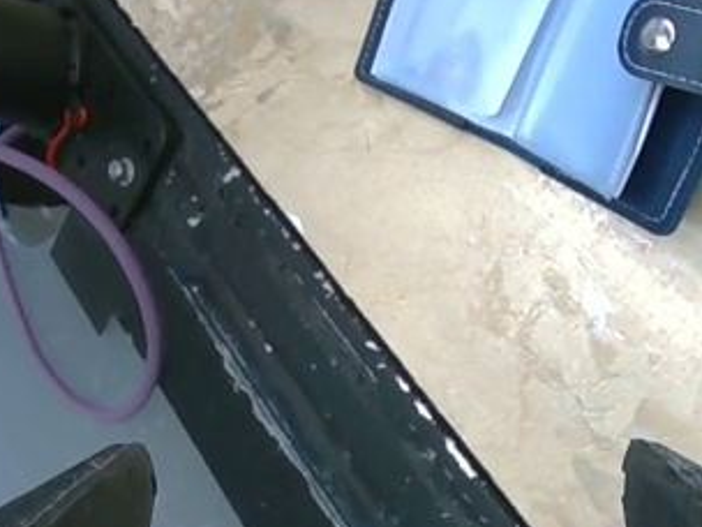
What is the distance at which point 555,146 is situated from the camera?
285mm

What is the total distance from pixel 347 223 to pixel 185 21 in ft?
0.46

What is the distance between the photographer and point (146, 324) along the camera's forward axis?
1.440 ft

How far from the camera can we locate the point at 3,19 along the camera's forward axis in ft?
1.44

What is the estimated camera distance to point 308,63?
1.258ft

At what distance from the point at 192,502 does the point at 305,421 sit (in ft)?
0.28

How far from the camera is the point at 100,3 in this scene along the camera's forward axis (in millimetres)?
479

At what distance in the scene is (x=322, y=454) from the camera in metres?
0.37

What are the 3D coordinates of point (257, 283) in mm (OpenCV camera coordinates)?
(-40, 9, 398)

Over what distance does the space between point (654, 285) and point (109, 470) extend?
0.20 meters

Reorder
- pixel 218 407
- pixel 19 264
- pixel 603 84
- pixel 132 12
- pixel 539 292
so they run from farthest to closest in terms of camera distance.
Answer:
1. pixel 19 264
2. pixel 132 12
3. pixel 218 407
4. pixel 539 292
5. pixel 603 84

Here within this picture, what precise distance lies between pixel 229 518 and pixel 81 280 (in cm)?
15.8

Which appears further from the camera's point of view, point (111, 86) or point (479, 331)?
point (111, 86)

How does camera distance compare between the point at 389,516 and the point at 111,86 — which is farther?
the point at 111,86

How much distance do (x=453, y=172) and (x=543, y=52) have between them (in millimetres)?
57

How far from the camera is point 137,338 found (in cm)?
44.8

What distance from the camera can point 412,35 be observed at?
329 mm

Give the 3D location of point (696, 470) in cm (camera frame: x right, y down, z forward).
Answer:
(4.8, 2.9, 12.2)

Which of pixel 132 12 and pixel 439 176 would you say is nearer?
pixel 439 176

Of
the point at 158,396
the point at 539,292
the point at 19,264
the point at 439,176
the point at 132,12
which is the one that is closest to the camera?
the point at 539,292

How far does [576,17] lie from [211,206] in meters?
0.20

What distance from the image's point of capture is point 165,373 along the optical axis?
0.43 m

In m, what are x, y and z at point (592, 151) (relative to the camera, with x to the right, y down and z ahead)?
(0.071, -0.033, 0.268)
